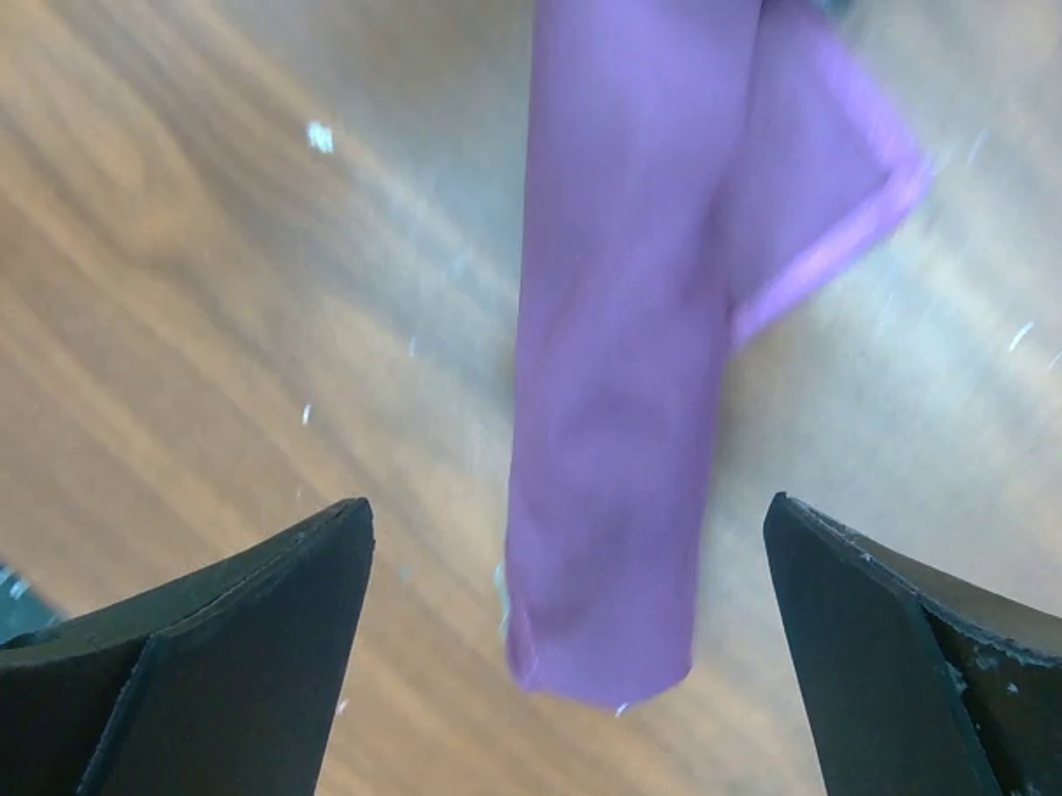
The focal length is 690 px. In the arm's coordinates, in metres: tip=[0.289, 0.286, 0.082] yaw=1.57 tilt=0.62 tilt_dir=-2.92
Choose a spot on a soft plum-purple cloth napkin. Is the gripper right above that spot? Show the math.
Soft plum-purple cloth napkin: pixel (755, 105)
Going straight down, the gripper lands at: (591, 455)
Error right in the picture ≈ 0.040 m
Error up in the picture ≈ 0.091 m
Picture right, in the arm's axes = (cos(yaw), sin(yaw)) = (cos(1.57), sin(1.57)) = (0.001, 1.000)
Picture up, in the arm's axes = (-sin(yaw), cos(yaw)) = (-1.000, 0.001)
Move = error right × picture right + error up × picture up = 0.040 × (0.001, 1.000) + 0.091 × (-1.000, 0.001) = (-0.091, 0.040) m
Goal = tip + move = (0.289, 0.286) + (-0.091, 0.040) = (0.198, 0.326) m
Length of the move = √((-0.091)² + 0.040²) = 0.099 m
Lined up (within 0.02 m)? 0.099 ≥ 0.02, so no
